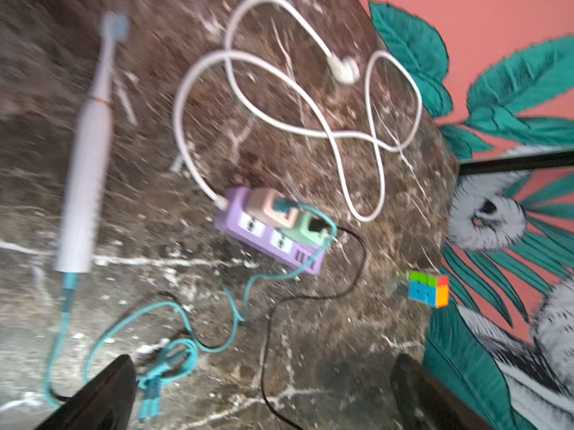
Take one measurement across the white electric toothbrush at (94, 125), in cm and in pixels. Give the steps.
Real size ≈ 21.9 cm
Opposite edges: (71, 272), (112, 12)
Apparent size = √((112 - 71)² + (272 - 12)²) = 263 px
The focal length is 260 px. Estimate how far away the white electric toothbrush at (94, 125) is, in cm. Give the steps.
Distance from the camera = focal length × real size / apparent size = 260 × 21.9 / 263 = 21.7 cm
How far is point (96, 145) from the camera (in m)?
0.217
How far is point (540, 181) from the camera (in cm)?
64.8
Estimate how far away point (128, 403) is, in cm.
9.2
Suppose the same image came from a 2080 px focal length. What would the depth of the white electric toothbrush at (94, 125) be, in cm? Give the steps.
Distance from the camera = focal length × real size / apparent size = 2080 × 21.9 / 263 = 173.2 cm
